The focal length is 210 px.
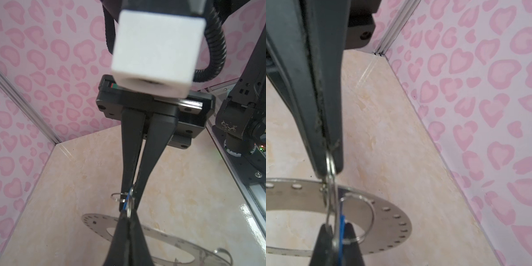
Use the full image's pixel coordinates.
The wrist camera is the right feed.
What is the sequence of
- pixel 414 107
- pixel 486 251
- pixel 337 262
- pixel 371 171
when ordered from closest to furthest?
pixel 337 262, pixel 371 171, pixel 486 251, pixel 414 107

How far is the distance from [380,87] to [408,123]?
146 mm

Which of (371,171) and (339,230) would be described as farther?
(371,171)

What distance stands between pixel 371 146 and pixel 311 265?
0.477m

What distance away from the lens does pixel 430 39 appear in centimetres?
76.6

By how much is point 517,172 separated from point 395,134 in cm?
28.6

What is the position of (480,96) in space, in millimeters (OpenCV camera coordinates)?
(207, -95, 662)

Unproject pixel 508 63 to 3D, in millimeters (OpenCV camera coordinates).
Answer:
(255, -163, 619)

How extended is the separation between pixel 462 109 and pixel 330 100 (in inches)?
25.77

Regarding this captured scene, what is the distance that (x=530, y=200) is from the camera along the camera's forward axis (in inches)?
23.30

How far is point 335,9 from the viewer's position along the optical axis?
0.069 meters

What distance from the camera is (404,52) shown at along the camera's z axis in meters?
0.847

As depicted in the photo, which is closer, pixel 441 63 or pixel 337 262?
pixel 337 262

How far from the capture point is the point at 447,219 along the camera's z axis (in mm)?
571

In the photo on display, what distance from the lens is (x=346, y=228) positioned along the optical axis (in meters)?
0.089

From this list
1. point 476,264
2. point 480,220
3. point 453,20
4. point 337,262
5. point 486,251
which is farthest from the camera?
point 453,20

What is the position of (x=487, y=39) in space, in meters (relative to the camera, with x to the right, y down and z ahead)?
(0.225, -0.239, 0.650)

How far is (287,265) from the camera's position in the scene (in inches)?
11.63

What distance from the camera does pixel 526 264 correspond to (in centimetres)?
59.7

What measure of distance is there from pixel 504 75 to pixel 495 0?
0.635 ft

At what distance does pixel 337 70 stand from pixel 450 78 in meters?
0.684

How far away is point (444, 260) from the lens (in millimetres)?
493
